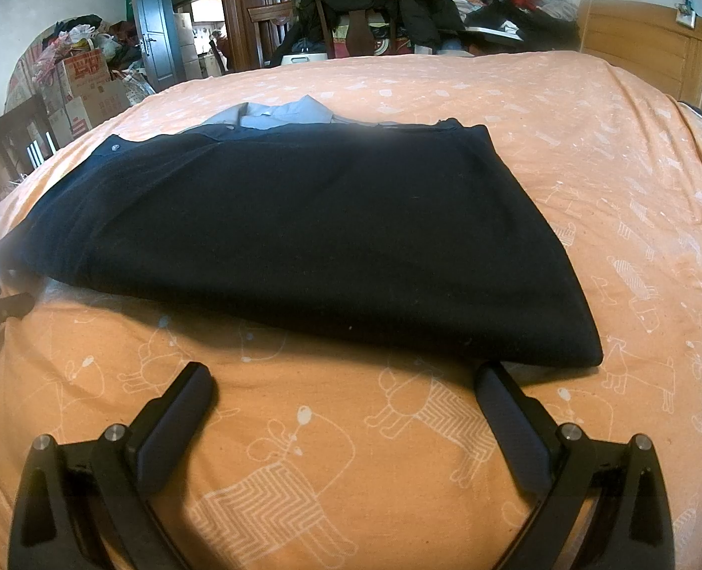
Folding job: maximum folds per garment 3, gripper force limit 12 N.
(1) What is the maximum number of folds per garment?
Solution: 3 folds
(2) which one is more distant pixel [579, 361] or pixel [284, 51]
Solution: pixel [284, 51]
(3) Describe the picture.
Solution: A two-fingered black gripper is over an orange sheet with white animal drawings, with a dark folded garment and some light blue fabric behind it, in a cluttered room.
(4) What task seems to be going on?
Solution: The gripper seems to be folding or handling a dark garment on a bed.
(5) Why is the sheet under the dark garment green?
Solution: It isn't green; it's orange.
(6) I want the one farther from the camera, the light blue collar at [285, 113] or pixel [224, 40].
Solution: pixel [224, 40]
